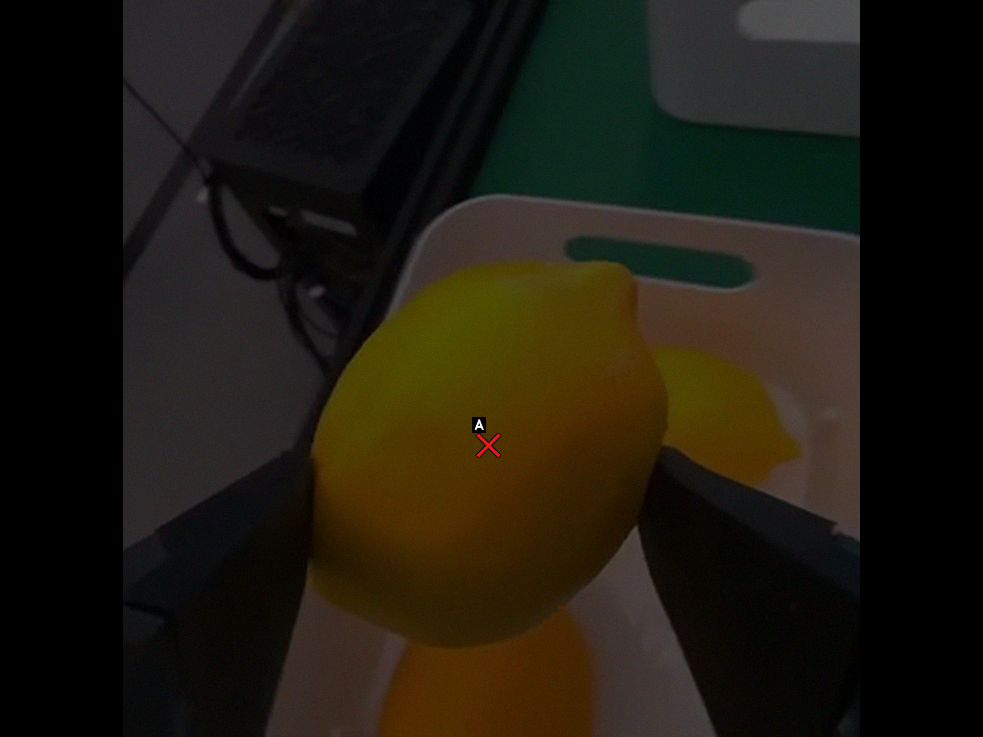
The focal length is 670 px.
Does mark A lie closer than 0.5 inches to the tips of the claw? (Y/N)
N.
